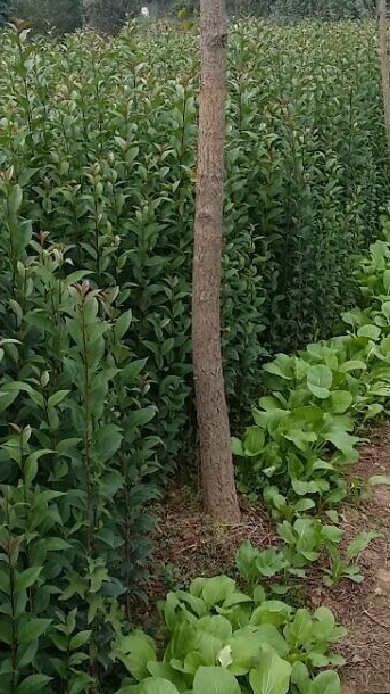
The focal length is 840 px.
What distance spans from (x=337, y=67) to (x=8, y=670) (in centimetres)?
593

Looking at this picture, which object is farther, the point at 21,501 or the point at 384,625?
the point at 384,625

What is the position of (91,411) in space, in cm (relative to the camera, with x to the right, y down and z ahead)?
(-28, 18, 231)

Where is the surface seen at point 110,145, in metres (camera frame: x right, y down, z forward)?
(-0.38, -0.91, 3.72)

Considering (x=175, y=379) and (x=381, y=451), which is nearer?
(x=175, y=379)

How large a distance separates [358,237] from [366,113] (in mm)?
1229

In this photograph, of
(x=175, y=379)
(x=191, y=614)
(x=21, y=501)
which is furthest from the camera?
(x=175, y=379)

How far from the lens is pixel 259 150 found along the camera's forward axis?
4.38 metres

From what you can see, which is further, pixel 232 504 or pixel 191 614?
pixel 232 504

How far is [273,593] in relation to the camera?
10.7 ft

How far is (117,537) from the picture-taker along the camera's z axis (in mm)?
2517

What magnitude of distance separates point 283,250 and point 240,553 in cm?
202

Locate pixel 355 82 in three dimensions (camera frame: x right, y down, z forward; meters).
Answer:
(1.31, -2.16, 6.71)

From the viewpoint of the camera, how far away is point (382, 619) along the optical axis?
3.28 metres

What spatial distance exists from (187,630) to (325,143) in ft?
11.8

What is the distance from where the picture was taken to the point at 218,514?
3.67 m

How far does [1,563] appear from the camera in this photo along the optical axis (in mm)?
2049

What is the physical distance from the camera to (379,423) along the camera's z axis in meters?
4.75

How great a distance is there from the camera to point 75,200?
3302 mm

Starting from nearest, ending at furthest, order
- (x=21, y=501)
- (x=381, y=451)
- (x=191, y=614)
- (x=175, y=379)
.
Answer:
1. (x=21, y=501)
2. (x=191, y=614)
3. (x=175, y=379)
4. (x=381, y=451)

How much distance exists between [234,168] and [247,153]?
457 millimetres

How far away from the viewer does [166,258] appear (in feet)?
11.5

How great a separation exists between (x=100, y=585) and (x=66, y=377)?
0.59 meters
